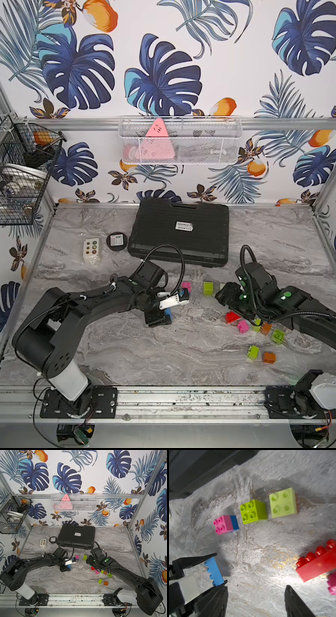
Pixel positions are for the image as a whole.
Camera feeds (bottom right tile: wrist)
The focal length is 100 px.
How far left/right must the TCP travel to sit in line with the long blue lego brick at column 214, row 571 in cm?
Answer: 10.5 centimetres left
What lateral offset separates the long red brick at column 323, row 560 from the gripper's fingertips in cm?
Answer: 8.2 centimetres right
in gripper frame, up/down to the long red brick at column 323, row 560 in cm?
Answer: 0.4 centimetres up
What distance along the pointing axis separates the jaws from the long red brick at column 323, row 560 in cm?
Answer: About 3.7 centimetres
What distance along the pointing axis separates the jaws from the long blue lego brick at column 214, row 571 in cm?
Answer: About 11.8 centimetres
